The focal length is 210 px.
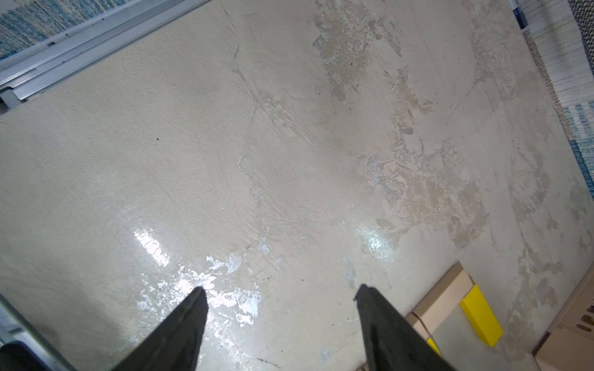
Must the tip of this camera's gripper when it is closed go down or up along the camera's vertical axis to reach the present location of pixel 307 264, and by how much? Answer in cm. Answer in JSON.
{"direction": "down", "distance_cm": 4.1}

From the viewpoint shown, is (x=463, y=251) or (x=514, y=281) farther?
(x=514, y=281)

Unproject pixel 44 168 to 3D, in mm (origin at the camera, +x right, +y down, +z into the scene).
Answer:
(-215, -10, 182)

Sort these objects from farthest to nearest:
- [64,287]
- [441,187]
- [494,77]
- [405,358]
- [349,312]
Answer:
[494,77], [441,187], [349,312], [64,287], [405,358]

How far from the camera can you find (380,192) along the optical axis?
0.268m

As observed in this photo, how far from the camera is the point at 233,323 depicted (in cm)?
22.0

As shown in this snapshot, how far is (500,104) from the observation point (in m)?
0.322

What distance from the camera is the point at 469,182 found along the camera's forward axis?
0.998 feet

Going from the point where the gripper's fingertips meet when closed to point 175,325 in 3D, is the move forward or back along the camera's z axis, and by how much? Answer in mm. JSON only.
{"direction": "back", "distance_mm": 24}

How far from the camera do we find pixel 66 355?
0.601 feet

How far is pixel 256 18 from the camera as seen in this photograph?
0.232 meters

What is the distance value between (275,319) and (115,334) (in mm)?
151

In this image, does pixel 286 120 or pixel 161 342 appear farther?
pixel 286 120

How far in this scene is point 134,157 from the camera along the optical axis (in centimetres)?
20.0

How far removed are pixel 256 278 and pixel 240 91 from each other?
191mm

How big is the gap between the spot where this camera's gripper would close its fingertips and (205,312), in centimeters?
3.9

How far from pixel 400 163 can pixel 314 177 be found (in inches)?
4.84

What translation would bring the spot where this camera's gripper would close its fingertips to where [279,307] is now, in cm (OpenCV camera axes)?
(-1.2, 8.3, 13.8)

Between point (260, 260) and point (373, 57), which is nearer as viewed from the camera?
point (260, 260)

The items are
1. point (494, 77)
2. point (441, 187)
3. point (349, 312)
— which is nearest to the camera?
point (349, 312)

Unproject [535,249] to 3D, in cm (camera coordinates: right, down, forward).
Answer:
(40.1, 10.5, 33.8)

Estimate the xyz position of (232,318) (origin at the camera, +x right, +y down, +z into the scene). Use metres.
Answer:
(-0.060, 0.137, 0.220)

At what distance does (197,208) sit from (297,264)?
12.4 centimetres

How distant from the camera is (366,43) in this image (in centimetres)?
26.6

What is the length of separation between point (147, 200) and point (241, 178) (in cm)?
9.1

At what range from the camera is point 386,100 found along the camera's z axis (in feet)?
0.894

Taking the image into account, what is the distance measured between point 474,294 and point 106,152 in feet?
1.541
